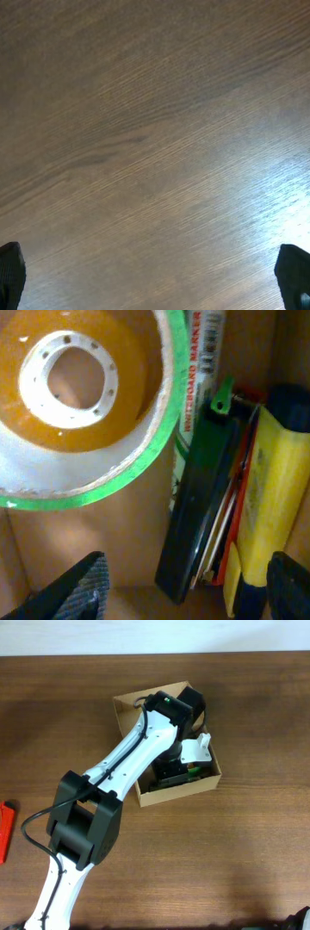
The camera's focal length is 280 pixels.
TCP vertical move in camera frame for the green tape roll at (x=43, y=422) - Up
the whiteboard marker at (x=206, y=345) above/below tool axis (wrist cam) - Up by 2.6 inches
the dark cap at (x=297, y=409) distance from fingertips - 2.4 inches
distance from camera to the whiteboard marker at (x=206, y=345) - 4.1 inches
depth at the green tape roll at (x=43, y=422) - 4.3 inches
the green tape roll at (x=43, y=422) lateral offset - Left by 2.2 inches
